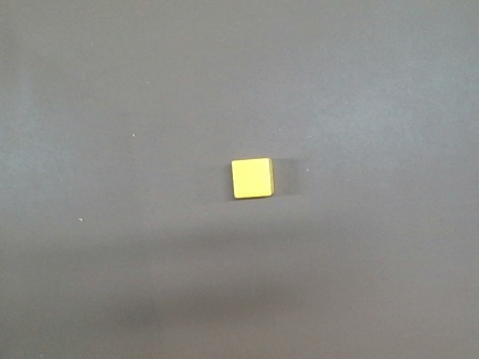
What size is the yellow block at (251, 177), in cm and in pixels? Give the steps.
Physical span ~ 5.5 cm
Edge pixels: (233, 179), (273, 176)
Span in the image = sqrt((273 - 233)**2 + (179 - 176)**2) = 40 px
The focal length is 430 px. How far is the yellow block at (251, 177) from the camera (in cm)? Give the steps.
Distance = focal length * physical span / span in the image = 430 * 5.5 / 40 = 59.1 cm
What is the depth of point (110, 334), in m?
0.68
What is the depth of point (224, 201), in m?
0.63
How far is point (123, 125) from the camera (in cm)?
61.8
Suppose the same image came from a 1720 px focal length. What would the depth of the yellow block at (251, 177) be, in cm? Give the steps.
Distance = focal length * physical span / span in the image = 1720 * 5.5 / 40 = 236.5 cm
